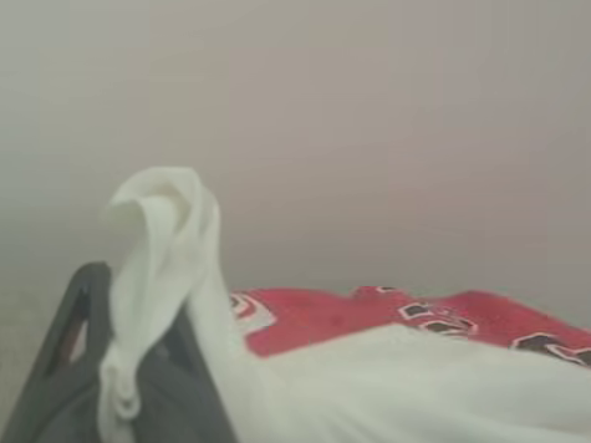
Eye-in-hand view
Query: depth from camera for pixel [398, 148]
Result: about 415 millimeters
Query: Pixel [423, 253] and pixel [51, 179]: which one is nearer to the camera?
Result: pixel [51, 179]
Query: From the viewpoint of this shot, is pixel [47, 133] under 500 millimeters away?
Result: yes
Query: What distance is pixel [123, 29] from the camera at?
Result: about 344 millimeters
